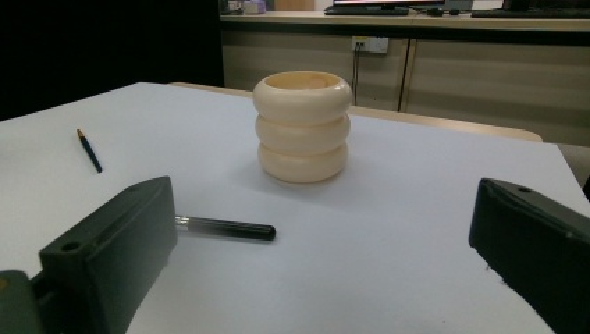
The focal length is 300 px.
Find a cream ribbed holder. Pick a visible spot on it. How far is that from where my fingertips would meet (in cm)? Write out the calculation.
Where the fingertips would meet: at (318, 183), depth: about 11.2 cm
Cream ribbed holder: at (302, 99), depth: about 27.4 cm
Forward = object depth - fingertip depth = 27.4 - 11.2 = 16.2 cm
Right of the fingertips: about -0.2 cm
Down from the fingertips: about -6.7 cm
Distance = sqrt(forward^2 + right^2 + down^2) = sqrt(16.2^2 + (-0.2)^2 + (-6.7)^2) = 17.5 cm
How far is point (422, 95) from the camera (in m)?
1.48
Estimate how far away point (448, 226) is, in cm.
25.9
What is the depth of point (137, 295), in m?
0.07
